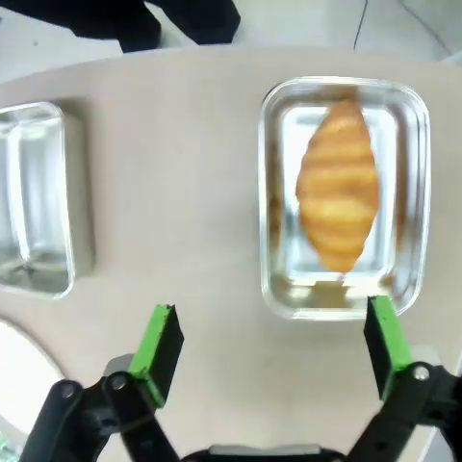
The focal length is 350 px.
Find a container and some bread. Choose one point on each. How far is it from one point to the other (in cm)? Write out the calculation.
Container: pixel (415, 202), depth ≈ 26.0 cm
Bread: pixel (338, 188), depth ≈ 25.6 cm
Offset in the image plane ≈ 6.6 cm
Depth offset = 26.0 - 25.6 = 0.4 cm
Straight-line distance = √(offset in the image plane² + depth offset²) = √(6.6² + 0.4²) = 6.6 cm
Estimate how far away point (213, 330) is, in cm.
34.8
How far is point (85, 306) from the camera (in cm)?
35.4
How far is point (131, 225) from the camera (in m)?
0.325
